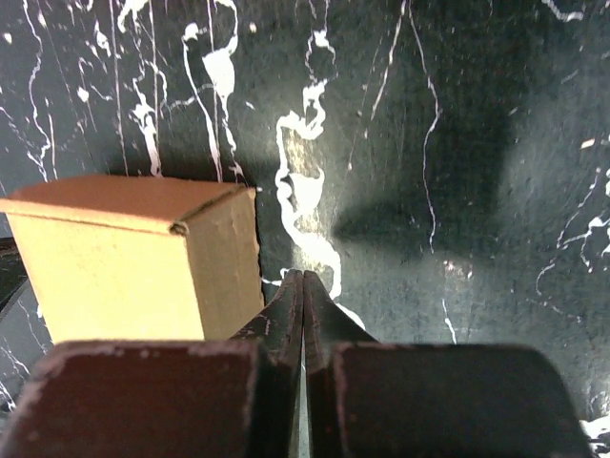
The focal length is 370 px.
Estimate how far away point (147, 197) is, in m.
0.150
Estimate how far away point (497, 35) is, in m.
0.121
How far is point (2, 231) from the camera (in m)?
0.248
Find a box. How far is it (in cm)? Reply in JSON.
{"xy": [130, 257], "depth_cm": 14.0}
